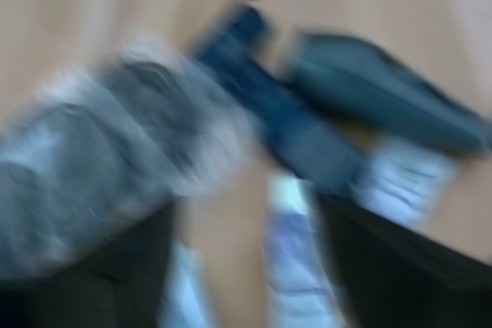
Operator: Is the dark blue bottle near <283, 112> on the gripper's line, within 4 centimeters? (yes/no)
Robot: Yes
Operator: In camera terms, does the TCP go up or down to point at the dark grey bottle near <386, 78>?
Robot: Up
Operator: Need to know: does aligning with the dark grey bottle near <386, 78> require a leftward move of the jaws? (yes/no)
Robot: No
